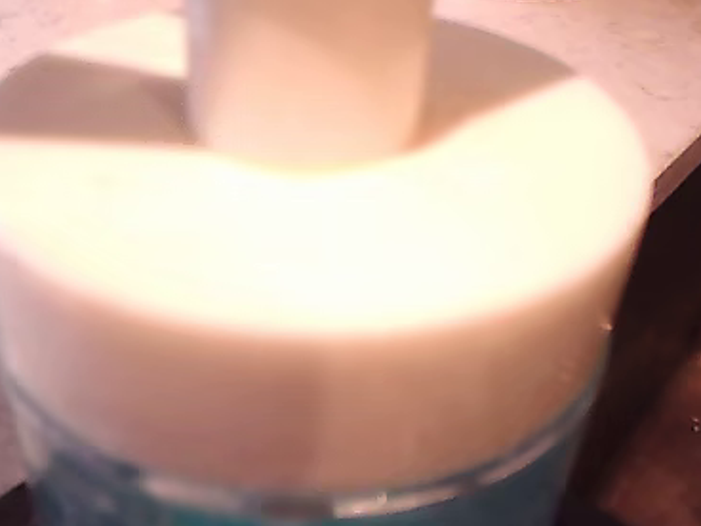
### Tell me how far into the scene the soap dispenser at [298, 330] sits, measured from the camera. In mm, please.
about 58 mm

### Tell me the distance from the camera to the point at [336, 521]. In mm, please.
about 67 mm

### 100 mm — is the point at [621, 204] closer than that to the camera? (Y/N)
Y

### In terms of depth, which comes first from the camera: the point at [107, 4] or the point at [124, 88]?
the point at [124, 88]

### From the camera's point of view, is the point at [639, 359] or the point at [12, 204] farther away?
the point at [639, 359]

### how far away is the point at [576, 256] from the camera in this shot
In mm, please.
about 67 mm

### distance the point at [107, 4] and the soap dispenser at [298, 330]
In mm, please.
about 400 mm

